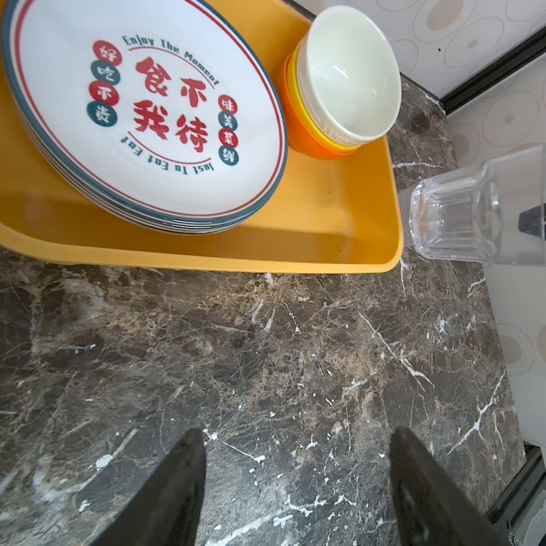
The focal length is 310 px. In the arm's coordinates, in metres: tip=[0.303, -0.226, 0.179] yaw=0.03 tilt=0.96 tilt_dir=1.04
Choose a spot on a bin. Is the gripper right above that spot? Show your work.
Bin: at (167, 257)
Spot straight below the gripper: (151, 409)
Gap right in the image ≈ -0.019 m, ignoring height (the point only appears right of the landing spot because of the viewpoint)
Gap up in the image ≈ 0.084 m
Image right, in the arm's axes = (cos(yaw), sin(yaw)) = (cos(0.03), sin(0.03)) = (1.000, 0.030)
Image up, in the arm's axes = (-sin(yaw), cos(yaw)) = (-0.030, 1.000)
Move = gap right × image right + gap up × image up = -0.019 × (1.000, 0.030) + 0.084 × (-0.030, 1.000) = (-0.022, 0.083) m
New position = tip + move = (0.303, -0.226) + (-0.022, 0.083) = (0.281, -0.143) m
Length of the move = √((-0.022)² + 0.083²) = 0.086 m
Lined up (within 0.02 m)? 0.086 ≥ 0.02, so no
